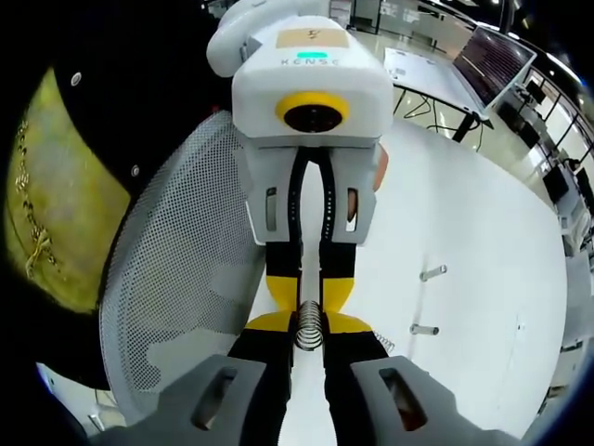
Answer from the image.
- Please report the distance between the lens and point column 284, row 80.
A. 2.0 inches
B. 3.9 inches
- A
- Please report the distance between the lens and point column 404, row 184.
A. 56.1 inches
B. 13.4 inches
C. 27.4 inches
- B
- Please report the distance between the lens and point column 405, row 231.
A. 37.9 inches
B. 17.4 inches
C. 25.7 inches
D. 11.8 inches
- D
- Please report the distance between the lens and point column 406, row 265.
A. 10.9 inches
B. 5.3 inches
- A
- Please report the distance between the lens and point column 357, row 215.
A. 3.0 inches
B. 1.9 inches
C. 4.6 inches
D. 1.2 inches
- C
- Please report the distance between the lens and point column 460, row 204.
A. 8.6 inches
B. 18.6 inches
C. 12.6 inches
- C
